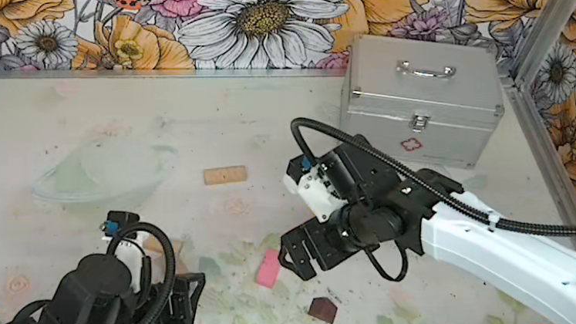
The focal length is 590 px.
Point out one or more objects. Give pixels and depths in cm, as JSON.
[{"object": "dark brown wood block", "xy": [321, 307], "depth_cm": 89.5}]
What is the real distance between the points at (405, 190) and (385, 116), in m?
0.410
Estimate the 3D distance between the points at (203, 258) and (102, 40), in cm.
51.8
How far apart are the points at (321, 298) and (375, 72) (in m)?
0.401
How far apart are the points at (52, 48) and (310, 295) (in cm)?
72.6
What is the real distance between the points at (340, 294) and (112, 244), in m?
0.426
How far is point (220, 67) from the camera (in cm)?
127.5
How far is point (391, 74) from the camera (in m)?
1.033
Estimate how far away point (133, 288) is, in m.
0.592
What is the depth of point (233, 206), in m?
1.032
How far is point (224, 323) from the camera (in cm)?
89.7
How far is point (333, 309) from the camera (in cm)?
91.1
